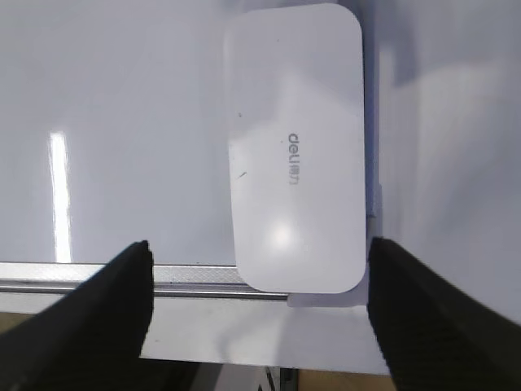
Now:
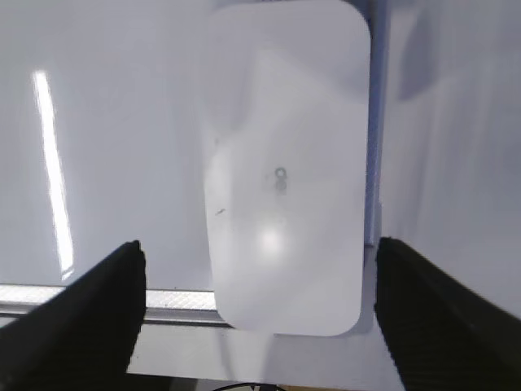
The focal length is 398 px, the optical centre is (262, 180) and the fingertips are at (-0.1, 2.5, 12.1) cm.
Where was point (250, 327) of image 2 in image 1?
[269, 282]
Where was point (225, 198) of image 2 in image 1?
[246, 164]
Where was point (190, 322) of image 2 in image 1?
[212, 292]
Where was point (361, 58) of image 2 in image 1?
[353, 52]
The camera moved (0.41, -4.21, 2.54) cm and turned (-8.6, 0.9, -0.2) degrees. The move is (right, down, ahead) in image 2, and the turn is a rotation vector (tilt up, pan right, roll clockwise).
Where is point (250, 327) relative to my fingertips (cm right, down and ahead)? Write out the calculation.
Same point in image 1: (269, 282)
Lens distortion: small
Corrected for the turn = (269, 282) rotated by (8.6, -0.9, 0.2) degrees = (262, 220)
Shift in y = 220 - 327 = -107 px
Pixels from centre = 220 - 180 = 40 px
Depth = (focal length × move down - pixels from centre × move ahead) / shift = (398 × (-4.21) - 40 × 2.54) / (-107) = (-1675.58 - 101.6) / (-107) = -1777.18 / (-107) = 16.6 cm
Right of the camera = (x - centre x) × depth / focal length = (250 - 262) × 16.6 / 398 = -0.5 cm
Down from the camera = (y - centre y) × depth / focal length = (327 - 180) × 16.6 / 398 = 6.1 cm
From the fingertips = (right, down, depth) - fingertips = (-0.5, 6.1, 16.6) - (-0.1, 2.5, 12.1) = (-0.4, 3.6, 4.5) cm
Is that point where the fingertips would close? no
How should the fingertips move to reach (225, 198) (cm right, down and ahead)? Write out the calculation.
Same point in image 1: (246, 164)
Lens distortion: small
Corrected for the turn = (246, 164) rotated by (8.6, -0.9, 0.2) degrees = (240, 103)
Shift in y = 103 - 198 = -95 px
Pixels from centre = 103 - 180 = -77 px
Depth = (focal length × move down - pixels from centre × move ahead) / shift = (398 × (-4.21) - (-77) × 2.54) / (-95) = (-1675.58 - (-195.58)) / (-95) = -1480 / (-95) = 15.6 cm
Right of the camera = (x - centre x) × depth / focal length = (225 - 262) × 15.6 / 398 = -1.5 cm
Down from the camera = (y - centre y) × depth / focal length = (198 - 180) × 15.6 / 398 = 0.7 cm
From the fingertips = (right, down, depth) - fingertips = (-1.5, 0.7, 15.6) - (-0.1, 2.5, 12.1) = (-1.4, -1.8, 3.5) cm
Is that point where the fingertips would close? no
